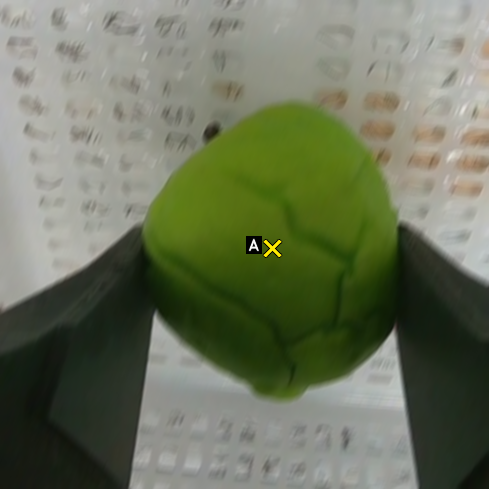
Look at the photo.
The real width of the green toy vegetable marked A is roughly 61 mm.
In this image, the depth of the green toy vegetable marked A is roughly 117 mm.
